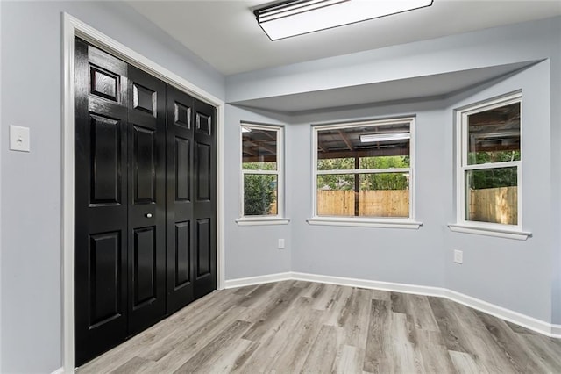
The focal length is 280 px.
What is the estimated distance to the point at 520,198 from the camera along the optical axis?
2523mm

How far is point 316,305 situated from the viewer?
2852 millimetres

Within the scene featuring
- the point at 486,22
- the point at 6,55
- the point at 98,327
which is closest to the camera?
the point at 6,55

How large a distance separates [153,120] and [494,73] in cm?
310

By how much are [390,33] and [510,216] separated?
2.05 metres

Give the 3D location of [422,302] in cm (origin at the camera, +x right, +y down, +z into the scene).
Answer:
(151, 122, 294)

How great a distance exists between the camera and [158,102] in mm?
2463

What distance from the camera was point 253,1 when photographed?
2109 millimetres

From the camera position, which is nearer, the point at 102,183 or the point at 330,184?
the point at 102,183

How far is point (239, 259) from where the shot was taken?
11.4 ft

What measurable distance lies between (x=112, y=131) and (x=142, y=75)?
1.95ft

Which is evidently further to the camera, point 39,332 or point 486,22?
point 486,22

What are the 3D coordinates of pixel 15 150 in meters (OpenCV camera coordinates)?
(-1.40, -0.19, 1.47)

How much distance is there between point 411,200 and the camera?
335 cm

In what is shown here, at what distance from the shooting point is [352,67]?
2865mm

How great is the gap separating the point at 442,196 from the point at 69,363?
3590 millimetres

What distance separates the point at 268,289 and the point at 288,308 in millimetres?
610

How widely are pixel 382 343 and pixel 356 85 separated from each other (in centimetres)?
236

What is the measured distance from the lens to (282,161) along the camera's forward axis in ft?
12.4

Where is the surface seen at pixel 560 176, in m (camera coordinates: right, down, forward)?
(2.27, -0.08, 2.26)

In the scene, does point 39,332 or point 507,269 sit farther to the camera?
point 507,269

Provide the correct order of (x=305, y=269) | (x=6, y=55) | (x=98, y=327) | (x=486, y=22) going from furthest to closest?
(x=305, y=269) > (x=486, y=22) > (x=98, y=327) > (x=6, y=55)

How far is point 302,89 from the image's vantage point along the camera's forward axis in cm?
306
